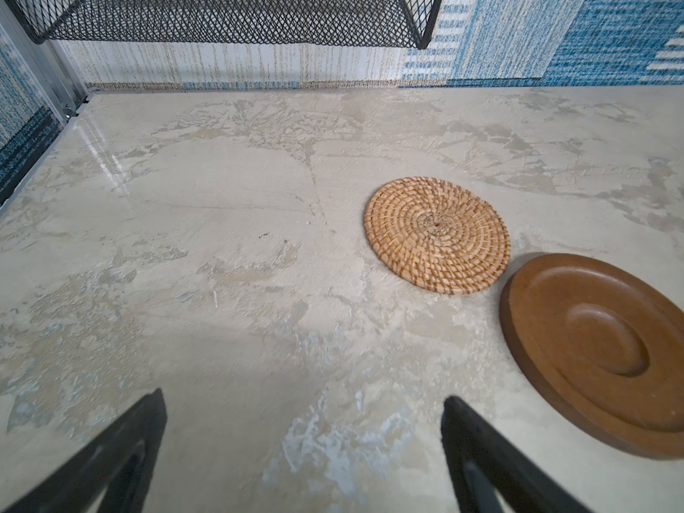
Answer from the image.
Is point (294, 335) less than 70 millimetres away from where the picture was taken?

No.

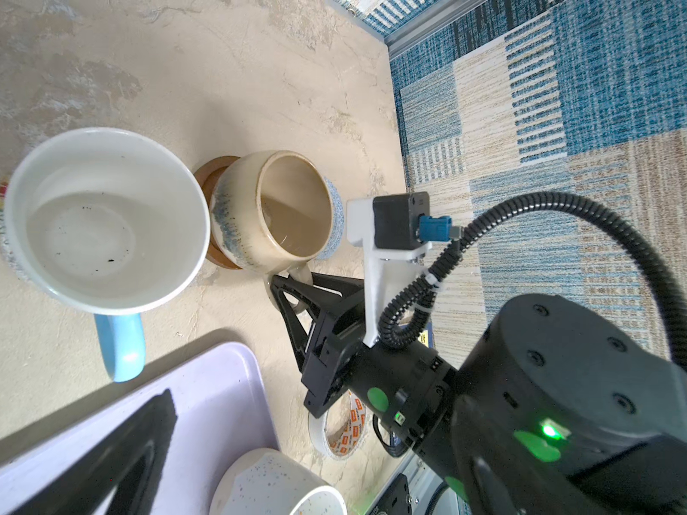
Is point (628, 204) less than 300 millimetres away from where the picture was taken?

No.

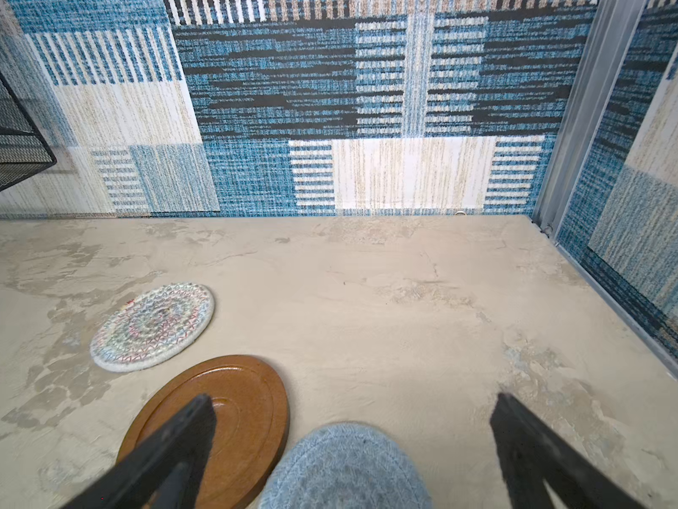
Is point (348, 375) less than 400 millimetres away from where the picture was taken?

Yes.

